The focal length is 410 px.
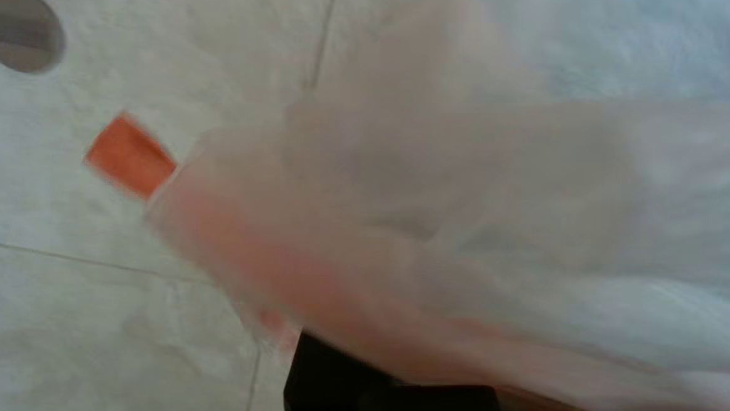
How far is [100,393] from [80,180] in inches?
8.81

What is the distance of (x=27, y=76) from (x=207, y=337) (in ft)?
0.875

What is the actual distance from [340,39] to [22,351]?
0.420 meters

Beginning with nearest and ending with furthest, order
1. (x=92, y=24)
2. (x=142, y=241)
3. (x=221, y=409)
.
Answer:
(x=92, y=24), (x=142, y=241), (x=221, y=409)

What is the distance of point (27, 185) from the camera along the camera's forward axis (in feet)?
1.116

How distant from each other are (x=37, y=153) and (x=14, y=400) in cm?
26.2

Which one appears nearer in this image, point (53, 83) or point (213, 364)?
point (53, 83)

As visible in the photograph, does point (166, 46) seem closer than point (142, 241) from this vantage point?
Yes

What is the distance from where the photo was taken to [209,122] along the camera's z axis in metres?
0.339

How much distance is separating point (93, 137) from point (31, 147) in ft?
0.166

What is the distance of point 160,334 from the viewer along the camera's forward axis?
1.281 feet

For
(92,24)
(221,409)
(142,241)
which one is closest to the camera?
(92,24)

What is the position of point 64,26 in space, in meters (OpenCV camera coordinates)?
(-0.229, -0.137, 0.309)

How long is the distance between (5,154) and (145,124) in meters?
0.117

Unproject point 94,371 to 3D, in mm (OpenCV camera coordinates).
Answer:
(-271, 165, 398)

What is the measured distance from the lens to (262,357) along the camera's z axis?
40.3 cm

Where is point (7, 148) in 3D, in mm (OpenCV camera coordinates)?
(-293, -46, 329)

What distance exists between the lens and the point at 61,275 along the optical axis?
36.8cm

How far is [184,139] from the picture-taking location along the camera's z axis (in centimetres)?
34.1

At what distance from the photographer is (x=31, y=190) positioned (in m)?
0.342

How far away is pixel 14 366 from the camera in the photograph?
39.1cm

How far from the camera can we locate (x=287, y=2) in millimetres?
318

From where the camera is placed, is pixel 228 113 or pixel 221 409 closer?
pixel 228 113
